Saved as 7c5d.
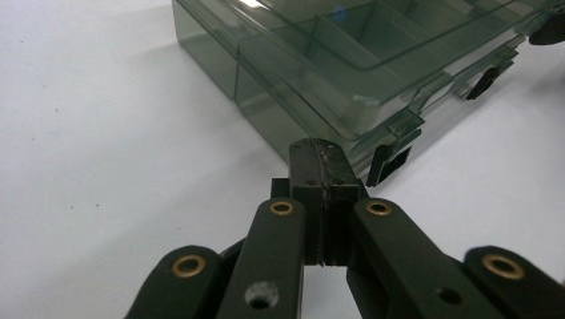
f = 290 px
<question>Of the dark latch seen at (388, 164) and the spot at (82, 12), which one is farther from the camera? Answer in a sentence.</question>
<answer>In terms of distance to the camera, between the spot at (82, 12) and the dark latch seen at (388, 164) the larger belongs to the spot at (82, 12).</answer>
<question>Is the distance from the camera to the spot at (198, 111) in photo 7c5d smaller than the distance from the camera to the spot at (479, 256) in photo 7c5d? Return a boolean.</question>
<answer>False</answer>
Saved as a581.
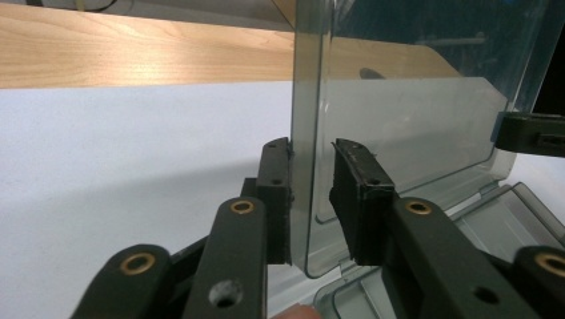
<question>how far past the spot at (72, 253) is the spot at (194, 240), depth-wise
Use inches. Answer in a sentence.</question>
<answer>The camera's distance to the spot at (194, 240) is greater than its distance to the spot at (72, 253) by 0.8 inches.</answer>
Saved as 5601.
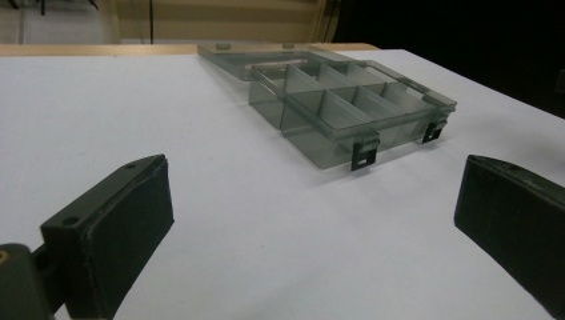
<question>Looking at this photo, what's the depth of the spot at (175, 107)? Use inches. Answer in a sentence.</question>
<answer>Relative to the camera, the spot at (175, 107) sits at a depth of 11.2 inches.</answer>
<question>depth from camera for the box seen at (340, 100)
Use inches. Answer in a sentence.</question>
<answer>The box seen at (340, 100) appears at a camera distance of 10.6 inches.</answer>
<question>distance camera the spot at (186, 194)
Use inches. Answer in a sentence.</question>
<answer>From where the picture was taken, the spot at (186, 194) is about 7.8 inches away.</answer>
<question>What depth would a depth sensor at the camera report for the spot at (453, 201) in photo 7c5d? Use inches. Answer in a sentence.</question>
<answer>The spot at (453, 201) in photo 7c5d has a depth from the camera of 5.8 inches.</answer>
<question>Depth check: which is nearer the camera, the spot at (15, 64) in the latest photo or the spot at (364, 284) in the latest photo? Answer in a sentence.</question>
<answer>Of the spot at (364, 284) in the latest photo and the spot at (15, 64) in the latest photo, the one nearer the lens is the spot at (364, 284) in the latest photo.</answer>
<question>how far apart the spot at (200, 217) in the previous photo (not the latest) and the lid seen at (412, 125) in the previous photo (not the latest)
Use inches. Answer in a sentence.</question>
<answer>Taking depth into account, the spot at (200, 217) in the previous photo (not the latest) and the lid seen at (412, 125) in the previous photo (not the latest) are 5.3 inches apart.</answer>
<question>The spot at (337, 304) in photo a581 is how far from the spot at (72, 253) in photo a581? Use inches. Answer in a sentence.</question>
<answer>Between the spot at (72, 253) in photo a581 and the spot at (337, 304) in photo a581, the distance is 4.6 inches.</answer>
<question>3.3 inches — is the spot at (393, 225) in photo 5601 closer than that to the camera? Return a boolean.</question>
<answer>False</answer>
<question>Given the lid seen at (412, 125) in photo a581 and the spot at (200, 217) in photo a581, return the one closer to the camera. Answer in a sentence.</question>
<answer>Of the lid seen at (412, 125) in photo a581 and the spot at (200, 217) in photo a581, the lower depth value goes to the spot at (200, 217) in photo a581.</answer>
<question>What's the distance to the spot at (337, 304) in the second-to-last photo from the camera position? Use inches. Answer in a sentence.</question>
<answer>The range from the camera to the spot at (337, 304) in the second-to-last photo is 5.5 inches.</answer>
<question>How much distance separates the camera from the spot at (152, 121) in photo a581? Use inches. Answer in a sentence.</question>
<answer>From where the picture was taken, the spot at (152, 121) in photo a581 is about 6.3 inches away.</answer>
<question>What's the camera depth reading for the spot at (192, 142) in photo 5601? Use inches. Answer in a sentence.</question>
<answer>The range from the camera to the spot at (192, 142) in photo 5601 is 9.6 inches.</answer>
